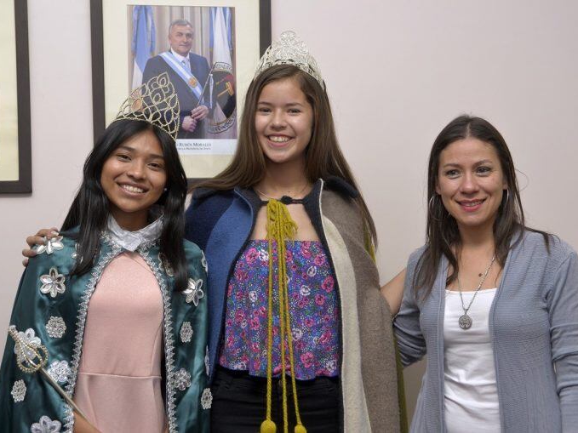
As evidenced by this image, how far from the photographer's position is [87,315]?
1538 millimetres

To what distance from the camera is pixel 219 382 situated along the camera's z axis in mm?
1699

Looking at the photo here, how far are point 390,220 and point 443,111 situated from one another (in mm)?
439

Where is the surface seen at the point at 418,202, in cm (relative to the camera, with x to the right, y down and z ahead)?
(47, -5, 235)

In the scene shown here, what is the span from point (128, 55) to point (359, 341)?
1.23 meters

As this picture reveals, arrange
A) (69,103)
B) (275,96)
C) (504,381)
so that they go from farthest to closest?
(69,103)
(275,96)
(504,381)

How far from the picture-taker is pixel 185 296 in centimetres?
163

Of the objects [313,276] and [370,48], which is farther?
[370,48]

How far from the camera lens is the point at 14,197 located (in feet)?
7.00

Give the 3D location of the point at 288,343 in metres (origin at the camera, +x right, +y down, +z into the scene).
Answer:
(0.00, 0.33, 1.67)

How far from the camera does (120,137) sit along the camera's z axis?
1.61 meters

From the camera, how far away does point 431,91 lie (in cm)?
231

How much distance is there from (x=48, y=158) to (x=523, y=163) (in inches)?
66.5

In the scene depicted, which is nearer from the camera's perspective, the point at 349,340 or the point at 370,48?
the point at 349,340

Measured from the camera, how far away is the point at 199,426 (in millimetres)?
1599

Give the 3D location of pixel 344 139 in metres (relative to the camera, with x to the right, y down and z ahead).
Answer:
(0.20, -0.28, 2.29)

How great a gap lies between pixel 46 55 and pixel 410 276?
140 centimetres

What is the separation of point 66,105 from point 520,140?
1.62 metres

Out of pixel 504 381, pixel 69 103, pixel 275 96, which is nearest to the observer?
pixel 504 381

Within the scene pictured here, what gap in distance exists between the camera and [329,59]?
2256 millimetres

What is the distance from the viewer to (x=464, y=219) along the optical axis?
5.32 ft

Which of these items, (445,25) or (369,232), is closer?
(369,232)

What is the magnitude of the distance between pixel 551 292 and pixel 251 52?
1.27m
